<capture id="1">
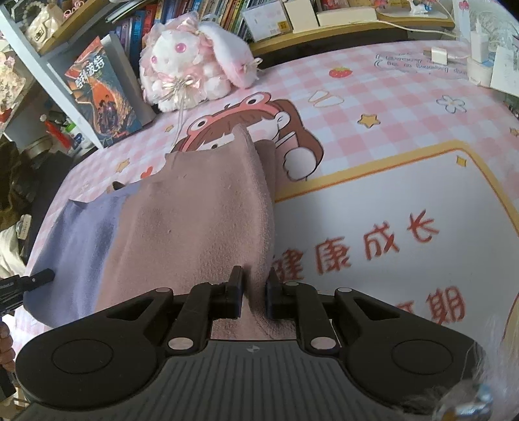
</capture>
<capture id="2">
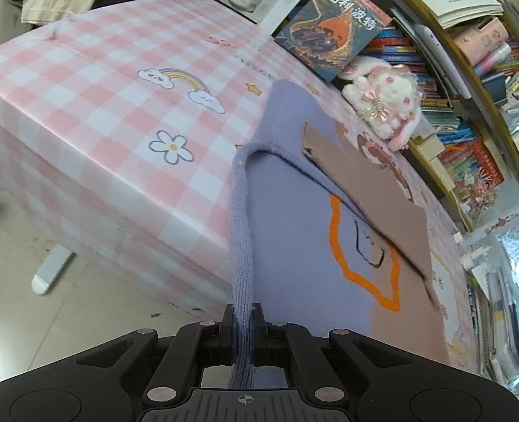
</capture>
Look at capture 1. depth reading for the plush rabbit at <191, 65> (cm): 33.6
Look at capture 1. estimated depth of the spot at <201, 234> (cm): 17.5
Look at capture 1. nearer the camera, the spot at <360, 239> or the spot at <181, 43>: spot at <360, 239>
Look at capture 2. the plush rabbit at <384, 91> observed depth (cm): 57.7
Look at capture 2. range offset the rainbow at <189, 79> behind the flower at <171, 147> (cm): 7.1
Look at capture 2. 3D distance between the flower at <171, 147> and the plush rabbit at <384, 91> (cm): 54.8
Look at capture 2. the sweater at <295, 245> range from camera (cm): 22.7
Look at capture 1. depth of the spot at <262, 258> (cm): 13.6
